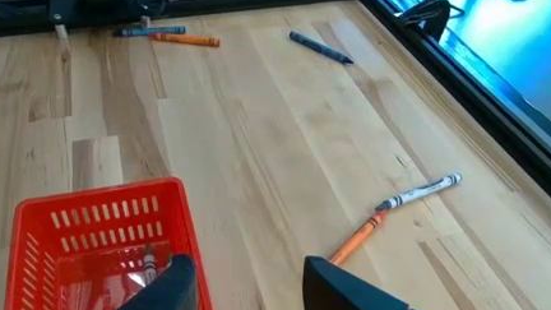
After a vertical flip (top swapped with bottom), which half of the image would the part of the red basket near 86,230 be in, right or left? left
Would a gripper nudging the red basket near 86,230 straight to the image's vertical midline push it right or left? right
